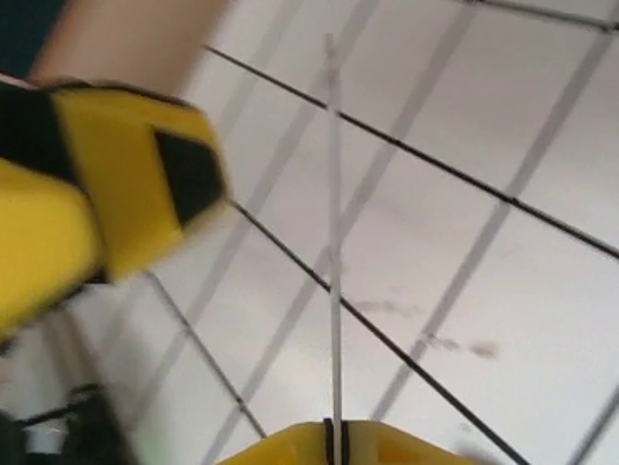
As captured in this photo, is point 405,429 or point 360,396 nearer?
point 405,429

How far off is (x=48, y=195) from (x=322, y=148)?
0.345 m

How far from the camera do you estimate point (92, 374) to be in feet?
1.977

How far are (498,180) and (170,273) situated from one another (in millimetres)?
313

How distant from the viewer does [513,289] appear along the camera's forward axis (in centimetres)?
32.0

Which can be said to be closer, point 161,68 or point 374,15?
point 374,15

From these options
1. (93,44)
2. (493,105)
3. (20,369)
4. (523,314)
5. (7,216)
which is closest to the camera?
(7,216)

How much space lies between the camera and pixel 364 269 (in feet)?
1.303

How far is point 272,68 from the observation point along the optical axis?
54.4cm

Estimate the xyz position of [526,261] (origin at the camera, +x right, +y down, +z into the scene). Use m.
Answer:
(0.107, 0.014, 0.319)

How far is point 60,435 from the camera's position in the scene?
0.553 metres

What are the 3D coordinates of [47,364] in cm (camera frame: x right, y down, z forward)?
(-26.2, 13.2, 66.4)

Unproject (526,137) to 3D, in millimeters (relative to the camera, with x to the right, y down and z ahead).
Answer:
(115, -50, 341)

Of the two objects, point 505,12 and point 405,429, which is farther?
point 505,12

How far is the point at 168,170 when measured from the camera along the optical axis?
171 millimetres

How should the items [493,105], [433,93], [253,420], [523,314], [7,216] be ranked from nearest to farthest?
[7,216] < [523,314] < [493,105] < [433,93] < [253,420]

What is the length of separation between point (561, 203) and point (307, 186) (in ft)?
0.633

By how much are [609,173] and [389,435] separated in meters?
0.258

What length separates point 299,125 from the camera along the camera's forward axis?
49.1 cm

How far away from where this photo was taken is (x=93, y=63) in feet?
2.170

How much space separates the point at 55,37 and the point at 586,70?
1.660ft

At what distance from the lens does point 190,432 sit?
471 millimetres

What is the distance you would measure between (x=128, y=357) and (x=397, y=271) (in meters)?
0.292
